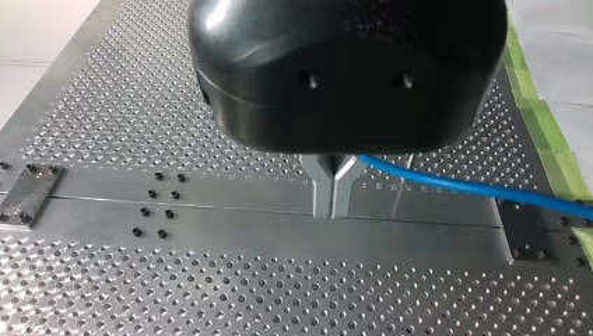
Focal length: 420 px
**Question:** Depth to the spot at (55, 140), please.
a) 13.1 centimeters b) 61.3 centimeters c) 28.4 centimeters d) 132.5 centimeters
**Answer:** b) 61.3 centimeters

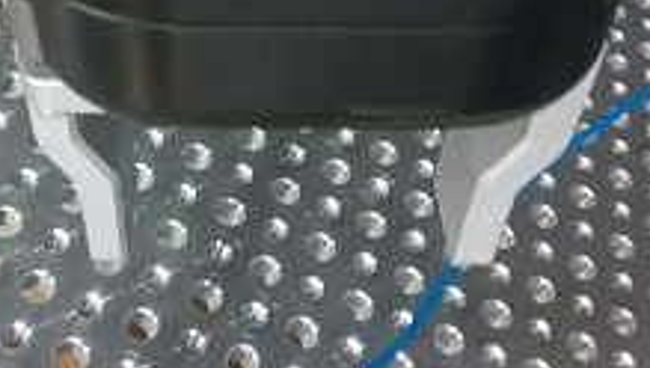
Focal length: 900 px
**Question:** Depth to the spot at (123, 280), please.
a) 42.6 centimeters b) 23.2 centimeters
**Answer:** b) 23.2 centimeters

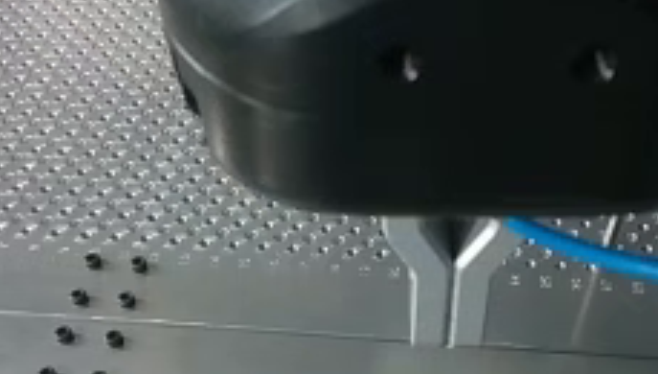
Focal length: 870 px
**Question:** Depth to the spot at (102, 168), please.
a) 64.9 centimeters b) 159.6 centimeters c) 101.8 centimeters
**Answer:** a) 64.9 centimeters

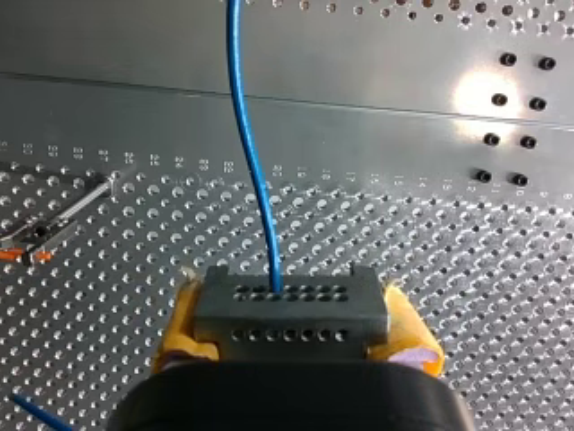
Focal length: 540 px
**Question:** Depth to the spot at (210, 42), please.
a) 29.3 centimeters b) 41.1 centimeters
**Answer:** b) 41.1 centimeters

